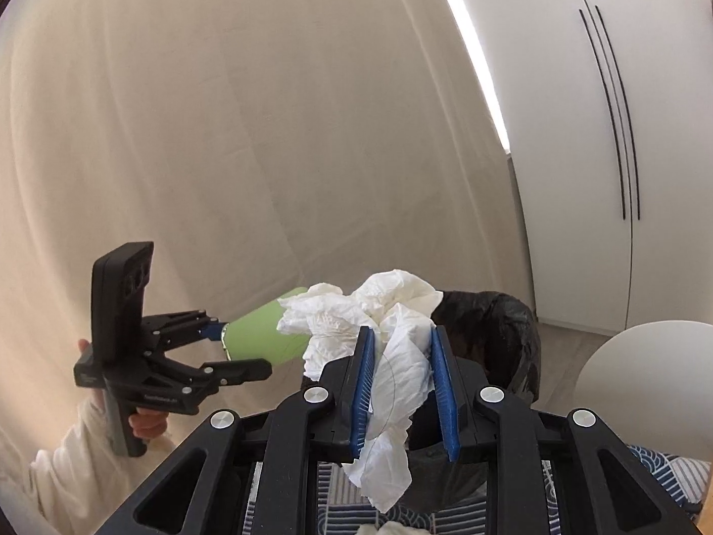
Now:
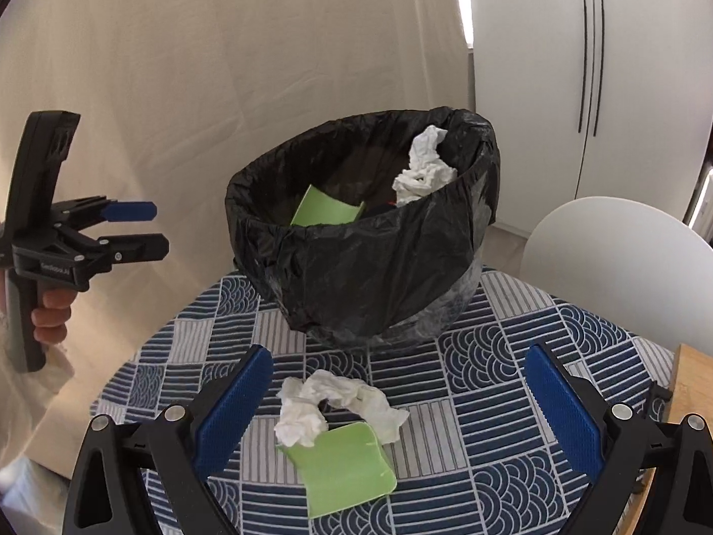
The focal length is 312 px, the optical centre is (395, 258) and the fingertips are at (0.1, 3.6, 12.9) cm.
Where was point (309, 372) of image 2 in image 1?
[381, 521]
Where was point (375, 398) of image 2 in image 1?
out of view
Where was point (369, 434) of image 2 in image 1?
out of view
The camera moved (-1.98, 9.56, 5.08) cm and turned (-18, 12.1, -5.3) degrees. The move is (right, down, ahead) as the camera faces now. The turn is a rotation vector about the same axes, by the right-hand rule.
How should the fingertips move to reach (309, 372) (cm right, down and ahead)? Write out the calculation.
Same point in image 1: (381, 521)
Lens distortion: too large to triangulate
Estimated depth: about 31.2 cm
Right of the camera: about -9.3 cm
Down from the camera: about 12.3 cm
Offset = (right, down, depth) - fingertips = (-9.3, 12.3, 31.2) - (0.1, 3.6, 12.9) = (-9.4, 8.7, 18.3) cm
Between the fingers? no
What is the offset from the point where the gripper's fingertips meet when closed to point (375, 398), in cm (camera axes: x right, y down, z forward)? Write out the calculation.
Same point in image 1: out of view, so can't triangulate
Estimated depth: about 26.6 cm
Right of the camera: about -1.8 cm
Down from the camera: about 12.9 cm
Offset = (right, down, depth) - fingertips = (-1.8, 12.9, 26.6) - (0.1, 3.6, 12.9) = (-1.9, 9.3, 13.7) cm
Between the fingers? no
